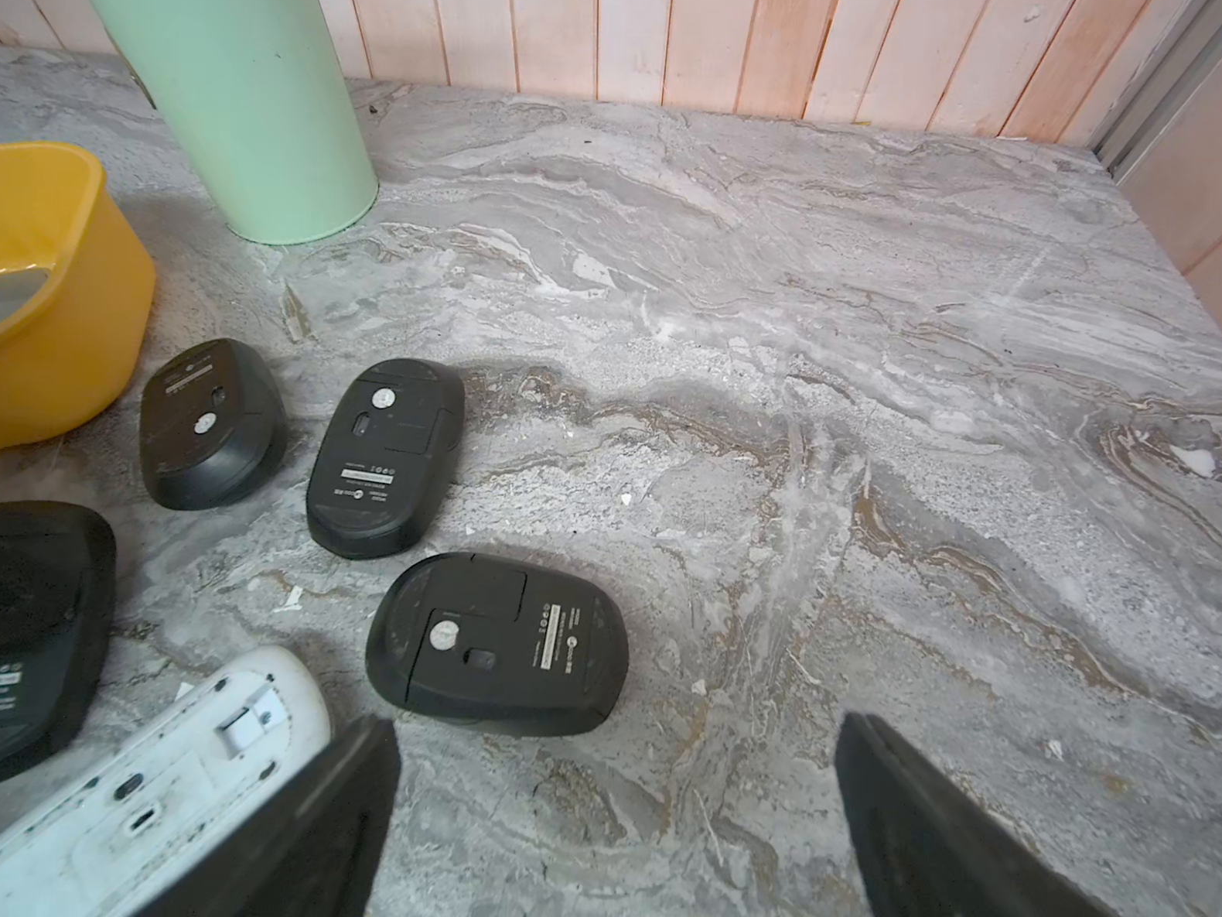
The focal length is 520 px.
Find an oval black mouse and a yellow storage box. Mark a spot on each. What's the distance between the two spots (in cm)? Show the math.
Oval black mouse: at (499, 651), depth ≈ 19.2 cm
Yellow storage box: at (14, 206), depth ≈ 30.1 cm
Difference in the image plane ≈ 36.8 cm
Depth difference = 30.1 - 19.2 = 10.9 cm
Distance = sqrt(difference in the image plane^2 + depth difference^2) = sqrt(36.8^2 + 10.9^2) = 38.4 cm
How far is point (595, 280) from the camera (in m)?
0.348
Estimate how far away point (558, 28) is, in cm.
48.2
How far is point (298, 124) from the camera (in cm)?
31.3
